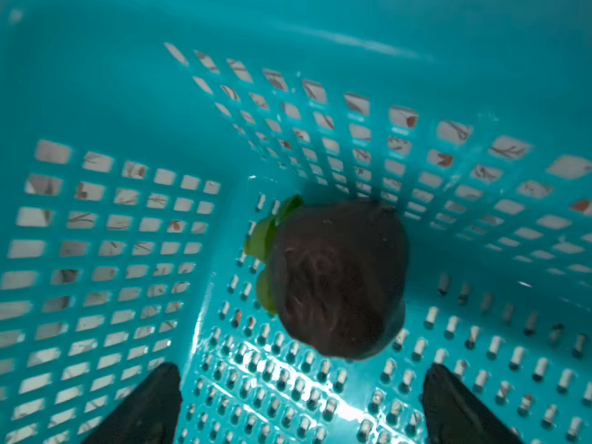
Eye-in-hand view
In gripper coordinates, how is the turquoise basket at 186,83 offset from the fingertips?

left 37 millimeters / up 76 millimeters / forward 46 millimeters

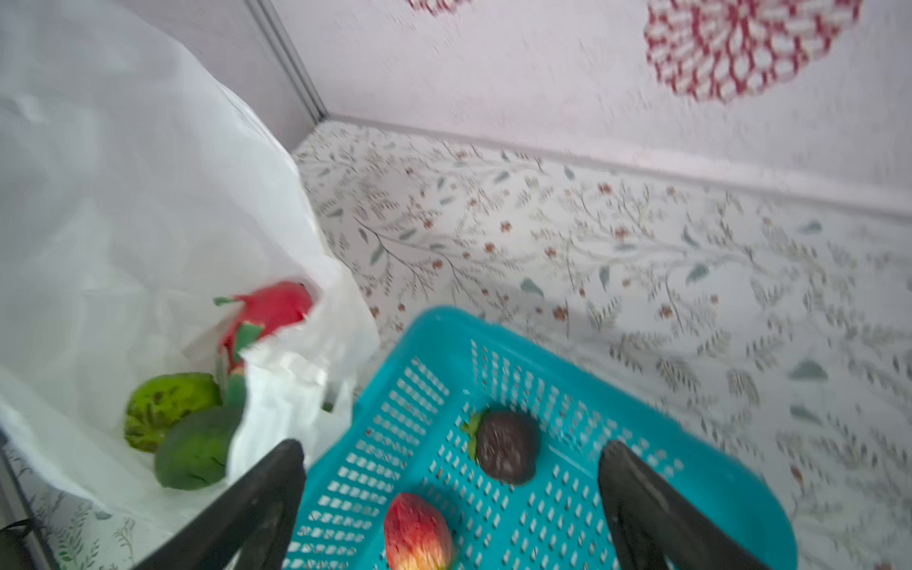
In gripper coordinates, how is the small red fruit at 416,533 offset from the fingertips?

left 27 millimeters / down 194 millimeters / forward 78 millimeters

